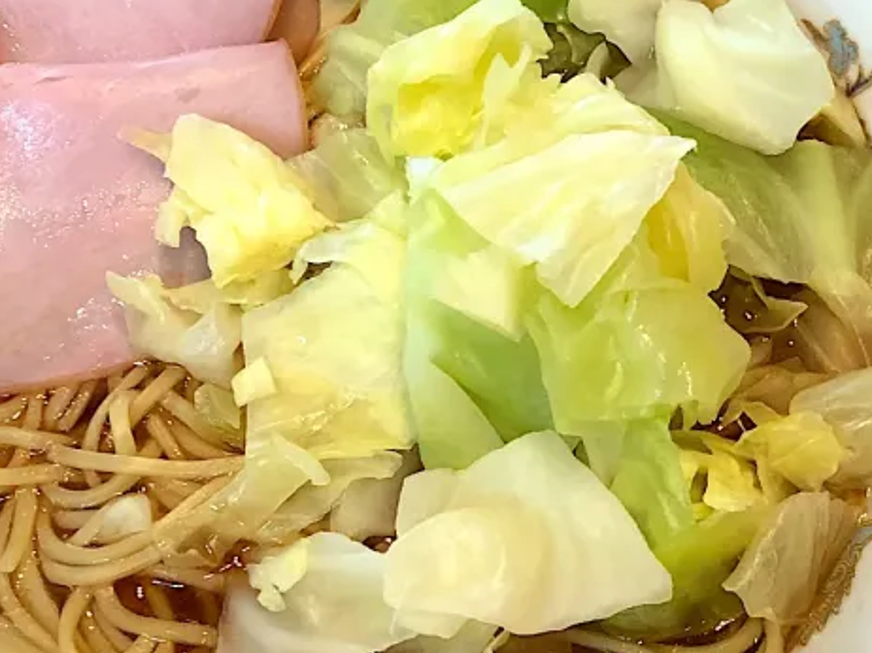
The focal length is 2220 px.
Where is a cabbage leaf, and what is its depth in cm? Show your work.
Location: (518, 542)
Edge pixels: (397, 538), (665, 569)
Size in the image = √((665 - 397)² + (569 - 538)²) = 270 px
Physical size ≈ 4.5 cm
Distance from the camera = focal length · physical size / size in the image = 2220 · 4.5 / 270 = 37.0 cm
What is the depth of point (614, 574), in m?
0.374
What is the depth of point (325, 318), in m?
0.404
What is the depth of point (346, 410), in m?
0.398
